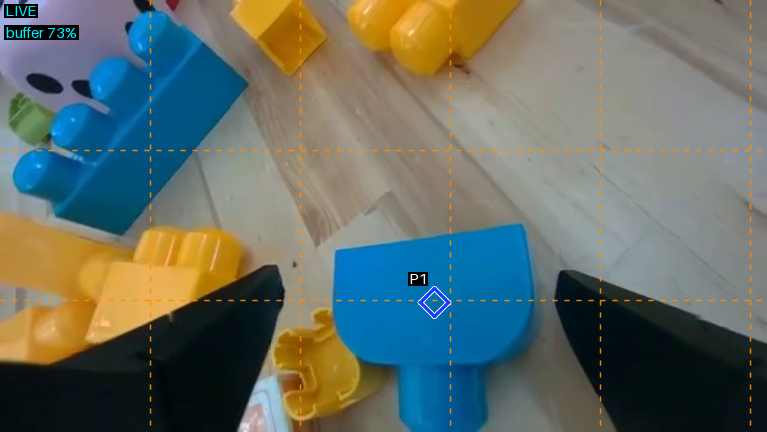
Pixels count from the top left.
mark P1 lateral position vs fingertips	4mm to the right
